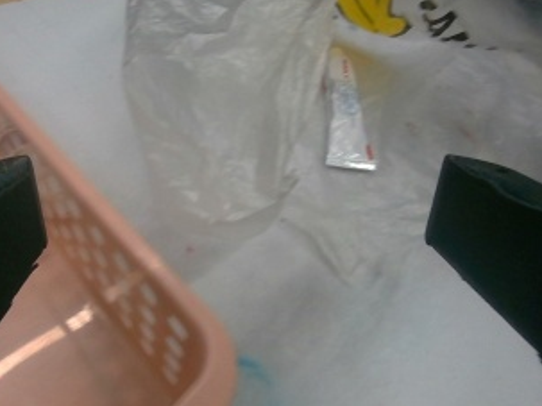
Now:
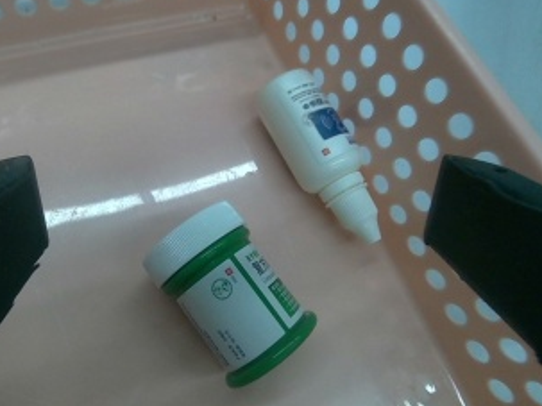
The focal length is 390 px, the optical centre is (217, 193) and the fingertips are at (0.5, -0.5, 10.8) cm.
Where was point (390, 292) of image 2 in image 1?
[61, 273]
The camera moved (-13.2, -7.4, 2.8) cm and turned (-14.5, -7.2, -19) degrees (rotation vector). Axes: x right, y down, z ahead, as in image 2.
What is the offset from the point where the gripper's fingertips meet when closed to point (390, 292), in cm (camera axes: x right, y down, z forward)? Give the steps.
Same point in image 1: (61, 273)
Lens distortion: small
Without the rotation = (61, 273) rotated by (14.5, 7.2, 19) degrees = (115, 129)
Shift in x = 115 - 390 = -275 px
Pixels from centre = 115 - 217 = -102 px
Depth = (focal length * move right - pixels from centre * move ahead) / shift = (390 * (-13.2) - (-102) * 2.8) / (-275) = (-5148 - (-285.6)) / (-275) = -4862.4 / (-275) = 17.7 cm
Right of the camera = (x - centre x) * depth / focal length = (390 - 217) * 17.7 / 390 = 7.9 cm
Down from the camera = (y - centre y) * depth / focal length = (292 - 193) * 17.7 / 390 = 4.5 cm
Offset = (right, down, depth) - fingertips = (7.9, 4.5, 17.7) - (0.5, -0.5, 10.8) = (7.4, 5.0, 6.9) cm
If I closed now, would that point be between the fingertips? no
